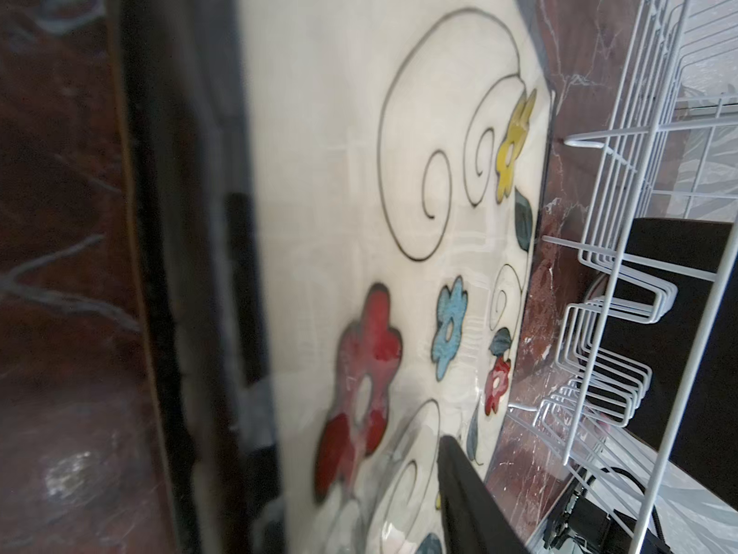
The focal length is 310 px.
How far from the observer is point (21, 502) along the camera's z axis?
0.293 feet

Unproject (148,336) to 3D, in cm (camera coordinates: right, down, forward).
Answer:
(-6.6, 1.7, 9.8)

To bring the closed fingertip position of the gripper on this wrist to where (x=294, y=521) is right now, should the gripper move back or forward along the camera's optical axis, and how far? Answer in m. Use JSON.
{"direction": "back", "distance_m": 0.030}

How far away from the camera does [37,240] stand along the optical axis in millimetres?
80

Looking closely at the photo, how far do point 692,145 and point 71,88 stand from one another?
1028 mm

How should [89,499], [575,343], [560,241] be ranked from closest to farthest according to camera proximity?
1. [89,499]
2. [560,241]
3. [575,343]

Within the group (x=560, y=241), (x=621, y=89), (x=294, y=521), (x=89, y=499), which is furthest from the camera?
(x=621, y=89)

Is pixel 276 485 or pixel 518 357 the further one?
pixel 518 357

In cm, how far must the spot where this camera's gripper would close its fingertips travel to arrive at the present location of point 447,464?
2.3

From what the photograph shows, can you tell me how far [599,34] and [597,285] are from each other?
259mm

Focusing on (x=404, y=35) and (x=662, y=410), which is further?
(x=662, y=410)

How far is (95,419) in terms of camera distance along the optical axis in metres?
0.095

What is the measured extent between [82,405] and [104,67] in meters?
0.085

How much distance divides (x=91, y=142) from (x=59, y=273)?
32 millimetres

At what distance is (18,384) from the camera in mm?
84

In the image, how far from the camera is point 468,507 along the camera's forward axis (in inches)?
2.55

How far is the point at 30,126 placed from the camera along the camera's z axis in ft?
0.246

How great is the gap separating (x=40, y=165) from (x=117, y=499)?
94 mm

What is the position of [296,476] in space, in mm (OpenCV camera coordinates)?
(-24, 64, 108)

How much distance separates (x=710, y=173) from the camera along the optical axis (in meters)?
0.647

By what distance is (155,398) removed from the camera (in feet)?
0.341

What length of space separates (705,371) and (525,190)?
0.838 ft

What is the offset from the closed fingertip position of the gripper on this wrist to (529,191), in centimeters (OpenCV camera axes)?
(9.1, -9.7, 8.4)

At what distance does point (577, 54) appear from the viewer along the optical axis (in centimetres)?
22.9

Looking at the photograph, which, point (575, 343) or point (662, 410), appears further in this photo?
point (575, 343)

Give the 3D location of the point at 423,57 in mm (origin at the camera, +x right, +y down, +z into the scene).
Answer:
(13, -48, 72)

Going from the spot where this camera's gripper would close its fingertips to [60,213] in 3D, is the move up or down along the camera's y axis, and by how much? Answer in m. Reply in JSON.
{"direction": "up", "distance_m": 0.065}
